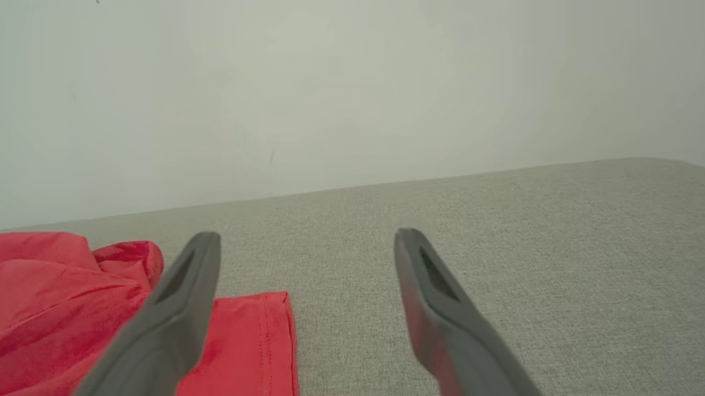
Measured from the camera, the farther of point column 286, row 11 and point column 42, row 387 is point column 286, row 11.
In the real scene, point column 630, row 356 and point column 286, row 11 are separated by 52.5 centimetres, point to point.
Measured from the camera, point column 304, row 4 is 56.9 centimetres away.
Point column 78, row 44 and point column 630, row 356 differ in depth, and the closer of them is point column 630, row 356.
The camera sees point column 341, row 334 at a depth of 26.5 centimetres.
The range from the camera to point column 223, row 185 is 65.9 centimetres.
